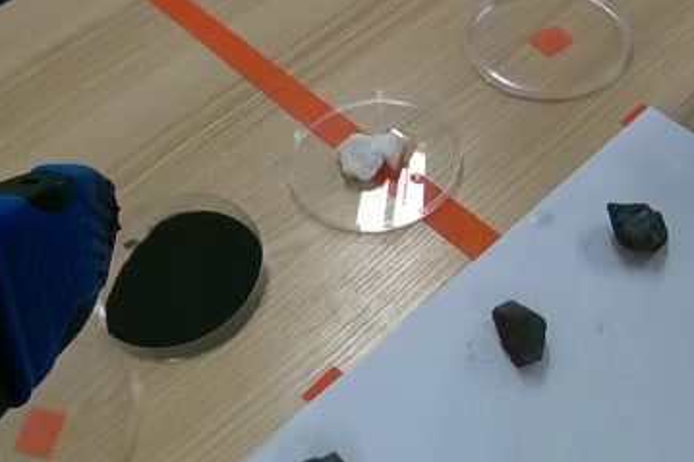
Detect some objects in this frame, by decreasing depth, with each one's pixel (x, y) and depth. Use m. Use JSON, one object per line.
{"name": "clear petri dish", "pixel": [433, 171], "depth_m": 0.393}
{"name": "white stone", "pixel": [362, 155], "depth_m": 0.389}
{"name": "petri dish with black powder", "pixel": [190, 275], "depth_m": 0.370}
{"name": "black rock", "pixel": [636, 227], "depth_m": 0.336}
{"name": "black rock", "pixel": [522, 333], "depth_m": 0.314}

